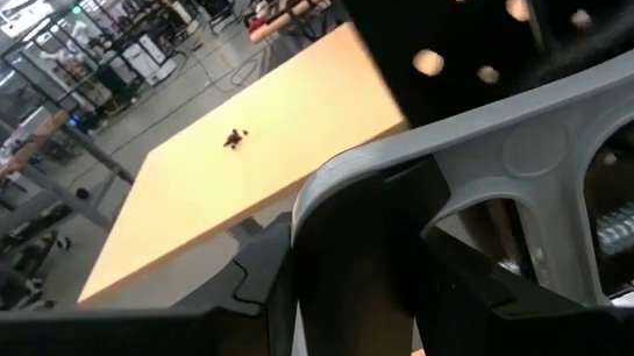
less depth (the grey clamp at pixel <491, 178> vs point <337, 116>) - the grey clamp at pixel <491, 178>
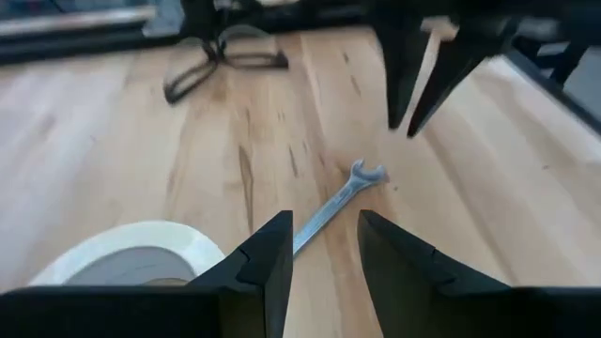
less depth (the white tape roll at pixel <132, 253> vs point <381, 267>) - point <381, 267>
